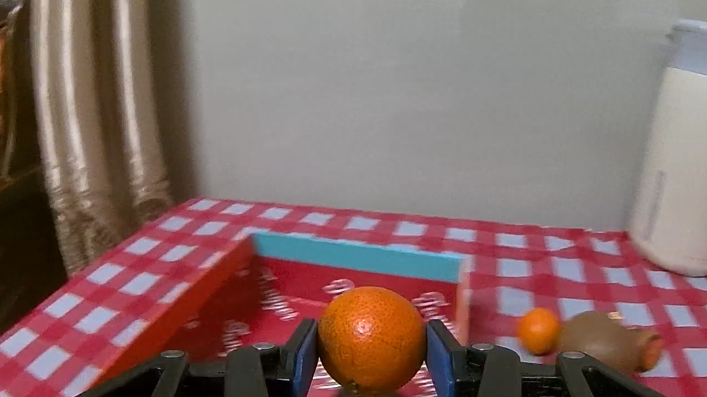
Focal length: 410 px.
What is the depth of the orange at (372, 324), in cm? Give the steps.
Physical span ≈ 3.7 cm
Edge pixels: (372, 286), (372, 393)
Apparent span = 393 - 286 = 107 px
Depth = focal length · physical span / apparent span = 410 · 3.7 / 107 = 14.2 cm
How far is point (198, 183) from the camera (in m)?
0.616
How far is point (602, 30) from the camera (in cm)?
39.0
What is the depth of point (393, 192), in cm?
54.1
